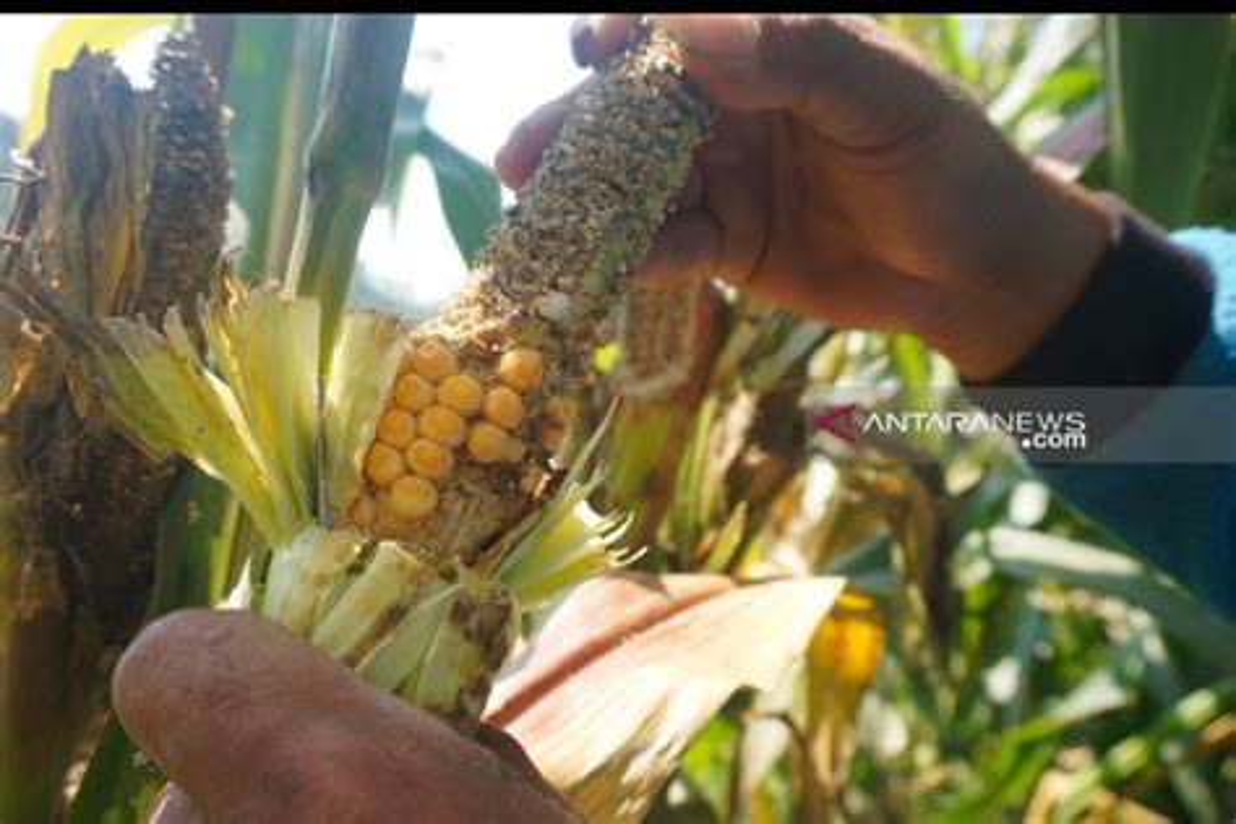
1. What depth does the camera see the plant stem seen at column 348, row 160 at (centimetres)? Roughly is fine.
55 cm
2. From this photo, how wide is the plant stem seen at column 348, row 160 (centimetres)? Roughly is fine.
2 cm
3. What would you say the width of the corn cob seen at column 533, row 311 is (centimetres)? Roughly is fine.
4 cm
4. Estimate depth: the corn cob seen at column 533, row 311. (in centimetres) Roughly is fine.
52 cm
